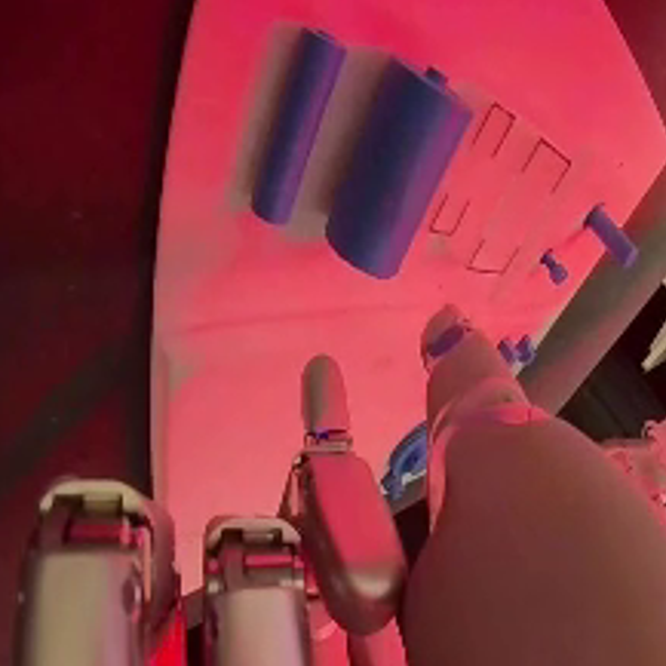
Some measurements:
> Is pixel column 164, row 357 nearer to the point the photo was taken from than pixel column 553, row 345? Answer yes or no.
yes
> Tell me which of pixel column 256, row 56 and pixel column 609, row 154 sits nearer to the lens. Answer in a sentence.
In the depth comparison of pixel column 256, row 56 and pixel column 609, row 154, the closer one is pixel column 256, row 56.
> I'd like the distance from the camera to pixel column 148, row 158. Answer in a sentence.
Pixel column 148, row 158 sits 122 millimeters from the camera.
> How far away does pixel column 136, row 363 sit from the point where this was shot? Answer in a sentence.
Looking through the camera, pixel column 136, row 363 is about 160 millimeters away.
> camera to pixel column 72, row 231 distance pls
Answer in a sentence.
From the viewpoint of this photo, pixel column 72, row 231 is 119 millimeters away.
